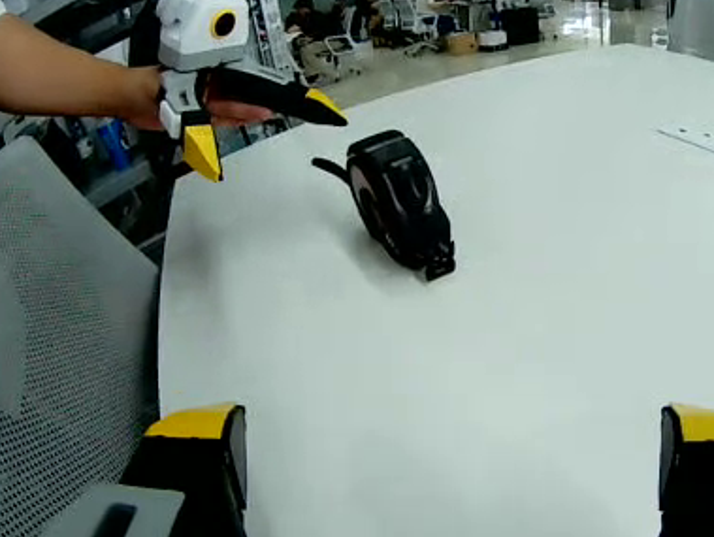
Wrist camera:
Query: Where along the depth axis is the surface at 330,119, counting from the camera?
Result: Around 32.9cm.
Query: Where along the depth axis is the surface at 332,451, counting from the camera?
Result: Around 19.3cm.
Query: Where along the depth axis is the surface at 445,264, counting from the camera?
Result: Around 26.9cm.
